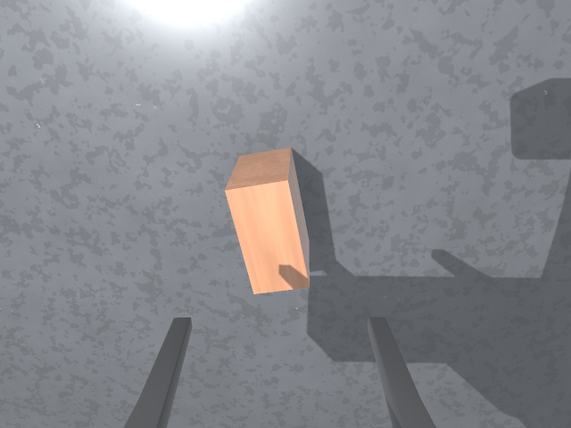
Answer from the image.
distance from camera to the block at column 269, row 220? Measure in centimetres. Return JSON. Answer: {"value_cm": 24.9}
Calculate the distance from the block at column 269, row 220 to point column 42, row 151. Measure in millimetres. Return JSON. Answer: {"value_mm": 182}
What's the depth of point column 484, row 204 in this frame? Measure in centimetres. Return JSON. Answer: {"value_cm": 30.4}
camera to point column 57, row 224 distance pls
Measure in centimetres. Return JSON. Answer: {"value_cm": 32.8}
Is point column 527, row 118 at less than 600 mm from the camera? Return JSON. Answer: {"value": true}
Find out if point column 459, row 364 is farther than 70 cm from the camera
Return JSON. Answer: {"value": false}
